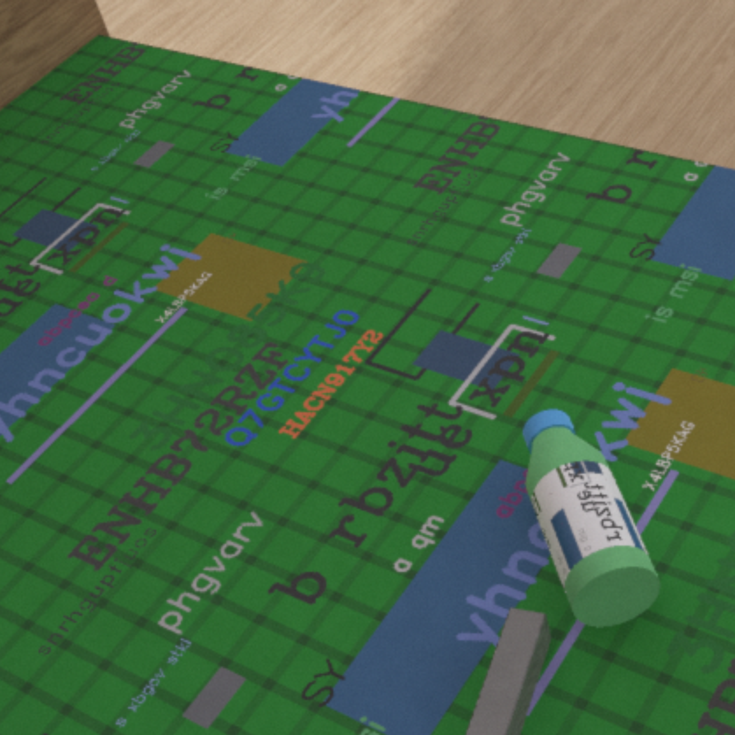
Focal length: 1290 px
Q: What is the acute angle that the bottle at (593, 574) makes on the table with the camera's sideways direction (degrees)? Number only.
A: 79
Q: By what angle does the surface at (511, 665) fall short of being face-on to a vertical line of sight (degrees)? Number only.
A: 0
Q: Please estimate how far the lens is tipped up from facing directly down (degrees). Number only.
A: 48
